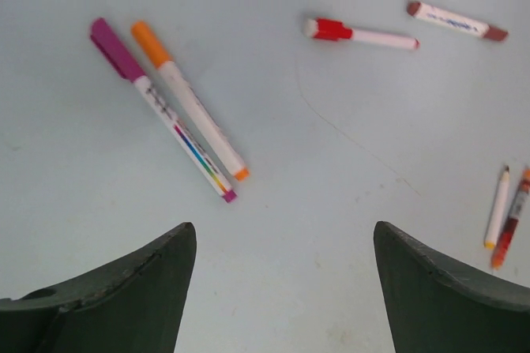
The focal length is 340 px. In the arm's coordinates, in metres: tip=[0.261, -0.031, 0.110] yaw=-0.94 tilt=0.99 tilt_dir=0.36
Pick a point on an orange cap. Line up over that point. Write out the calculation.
Orange cap: at (144, 37)
Going straight down, the gripper lands at: (232, 222)
Gap right in the picture ≈ -0.061 m
Gap up in the picture ≈ 0.120 m
Picture right, in the arm's axes = (cos(yaw), sin(yaw)) = (cos(-0.94), sin(-0.94)) = (0.590, -0.808)
Picture up, in the arm's axes = (-sin(yaw), cos(yaw)) = (0.808, 0.590)
Move = gap right × picture right + gap up × picture up = -0.061 × (0.590, -0.808) + 0.120 × (0.808, 0.590) = (0.061, 0.120) m
New position = tip + move = (0.261, -0.031) + (0.061, 0.120) = (0.322, 0.089) m
Length of the move = √(0.061² + 0.120²) = 0.135 m
Already lined up (within 0.02 m)? 0.135 ≥ 0.02, so no
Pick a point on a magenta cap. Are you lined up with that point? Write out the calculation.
Magenta cap: at (105, 39)
Going straight down, the gripper lands at: (232, 222)
Gap right in the picture ≈ -0.084 m
Gap up in the picture ≈ 0.114 m
Picture right, in the arm's axes = (cos(yaw), sin(yaw)) = (cos(-0.94), sin(-0.94)) = (0.590, -0.808)
Picture up, in the arm's axes = (-sin(yaw), cos(yaw)) = (0.808, 0.590)
Move = gap right × picture right + gap up × picture up = -0.084 × (0.590, -0.808) + 0.114 × (0.808, 0.590) = (0.043, 0.135) m
New position = tip + move = (0.261, -0.031) + (0.043, 0.135) = (0.304, 0.104) m
Length of the move = √(0.043² + 0.135²) = 0.142 m
Lined up (within 0.02 m)? 0.142 ≥ 0.02, so no
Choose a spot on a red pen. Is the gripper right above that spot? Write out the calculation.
Red pen: at (528, 174)
Going straight down, the gripper lands at: (232, 222)
Gap right in the picture ≈ 0.317 m
Gap up in the picture ≈ 0.044 m
Picture right, in the arm's axes = (cos(yaw), sin(yaw)) = (cos(-0.94), sin(-0.94)) = (0.590, -0.808)
Picture up, in the arm's axes = (-sin(yaw), cos(yaw)) = (0.808, 0.590)
Move = gap right × picture right + gap up × picture up = 0.317 × (0.590, -0.808) + 0.044 × (0.808, 0.590) = (0.223, -0.230) m
New position = tip + move = (0.261, -0.031) + (0.223, -0.230) = (0.484, -0.261) m
Length of the move = √(0.223² + (-0.230)²) = 0.320 m
Lined up (within 0.02 m)? 0.320 ≥ 0.02, so no
